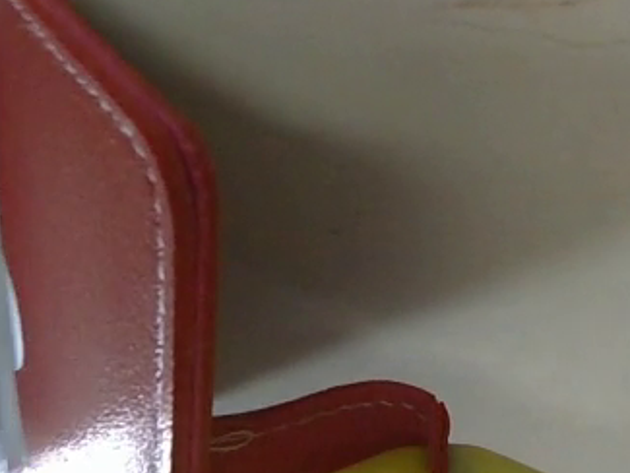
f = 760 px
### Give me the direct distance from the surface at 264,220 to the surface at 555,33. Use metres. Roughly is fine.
~0.05 metres

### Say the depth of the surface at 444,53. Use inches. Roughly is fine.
~4 inches

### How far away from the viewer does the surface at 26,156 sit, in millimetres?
~103 millimetres

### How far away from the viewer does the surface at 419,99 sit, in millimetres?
~95 millimetres

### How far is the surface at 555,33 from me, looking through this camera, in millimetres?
~86 millimetres

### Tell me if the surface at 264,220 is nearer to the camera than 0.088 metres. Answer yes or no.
no

